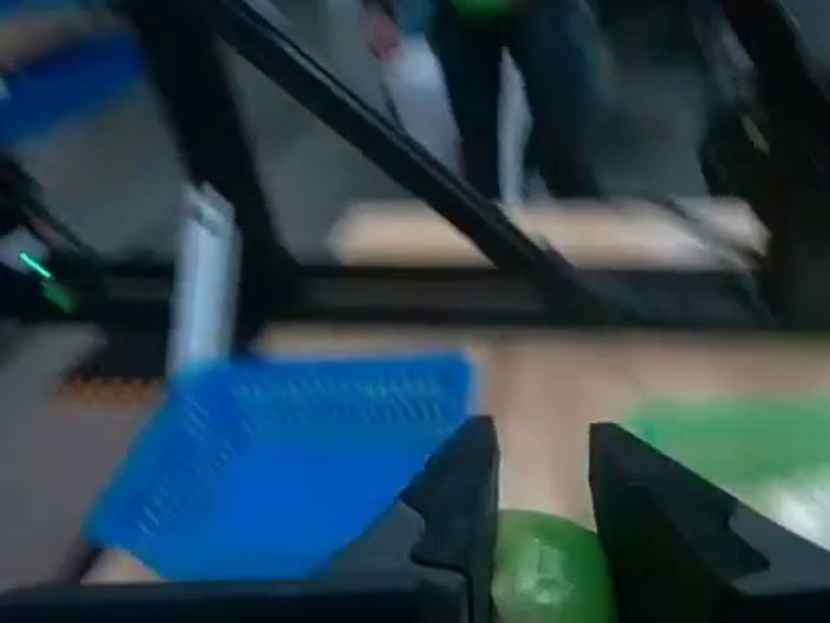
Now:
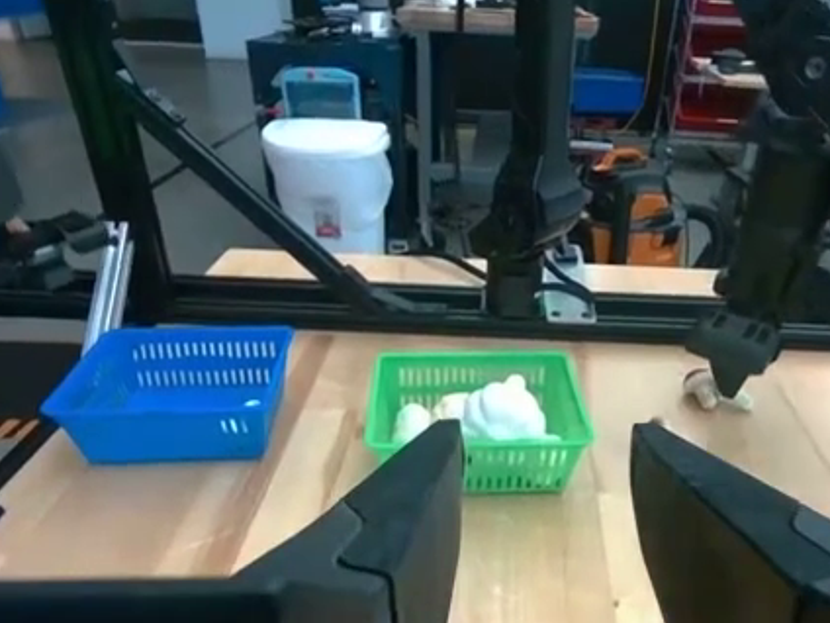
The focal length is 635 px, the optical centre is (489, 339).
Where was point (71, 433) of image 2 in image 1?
[136, 554]
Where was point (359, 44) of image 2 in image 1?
out of view
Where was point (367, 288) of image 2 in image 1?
[569, 274]
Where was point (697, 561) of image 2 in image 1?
on the gripper
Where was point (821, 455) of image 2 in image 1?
out of view
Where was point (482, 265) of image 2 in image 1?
[721, 222]
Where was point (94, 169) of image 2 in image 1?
[170, 110]
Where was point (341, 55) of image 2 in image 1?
out of view
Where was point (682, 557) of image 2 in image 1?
on the gripper
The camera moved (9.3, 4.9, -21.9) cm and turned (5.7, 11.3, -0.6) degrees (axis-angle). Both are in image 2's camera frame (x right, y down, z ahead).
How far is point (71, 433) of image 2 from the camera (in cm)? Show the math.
In image 1: (136, 554)
Lens distortion: small
With the camera's turn undone = (136, 554) rotated by (-5.7, -11.3, 0.6) degrees = (-76, 662)
Shift in y = 662 - 433 = 229 px
Pixels from centre = 662 - 339 = 323 px
Depth = (focal length × move down - pixels from centre × move ahead) / shift = (635 × 4.9 - 323 × (-21.9)) / 229 = (3111.5 - (-7073.7)) / 229 = 10185.2 / 229 = 44.5 cm
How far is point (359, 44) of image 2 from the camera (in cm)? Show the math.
In image 1: out of view, so can't triangulate
Depth by eye ≈ 237.0 cm
